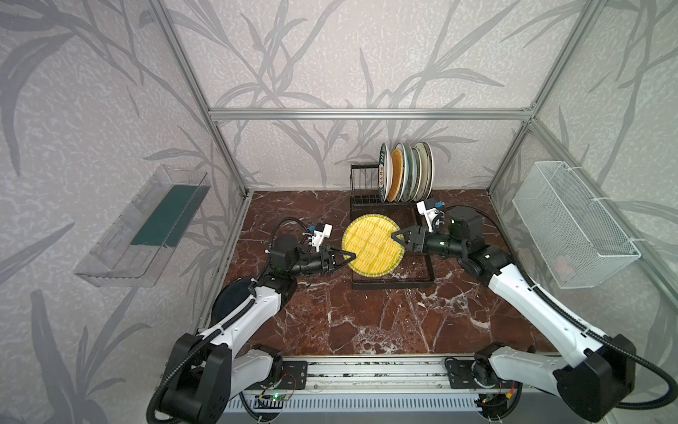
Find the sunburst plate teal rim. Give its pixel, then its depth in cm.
(428, 149), 81.2 cm
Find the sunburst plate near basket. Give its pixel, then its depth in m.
(420, 145), 0.848 m
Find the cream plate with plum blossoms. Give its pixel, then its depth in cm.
(427, 163), 79.2 cm
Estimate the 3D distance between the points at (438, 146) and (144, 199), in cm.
104.0
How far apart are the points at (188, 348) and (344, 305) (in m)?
0.540
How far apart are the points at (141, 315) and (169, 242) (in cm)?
25.7
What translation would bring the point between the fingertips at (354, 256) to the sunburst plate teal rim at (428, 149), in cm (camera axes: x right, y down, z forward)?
23.1, -32.3, 6.9
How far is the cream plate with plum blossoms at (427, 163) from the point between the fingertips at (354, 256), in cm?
35.9
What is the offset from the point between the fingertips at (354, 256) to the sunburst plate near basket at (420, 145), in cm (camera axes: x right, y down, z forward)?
21.7, -34.3, 10.5
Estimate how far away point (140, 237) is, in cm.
67.5
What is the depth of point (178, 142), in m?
0.845
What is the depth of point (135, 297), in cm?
68.2
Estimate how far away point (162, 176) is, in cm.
77.8
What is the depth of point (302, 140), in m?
1.086
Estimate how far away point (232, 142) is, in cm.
108.3
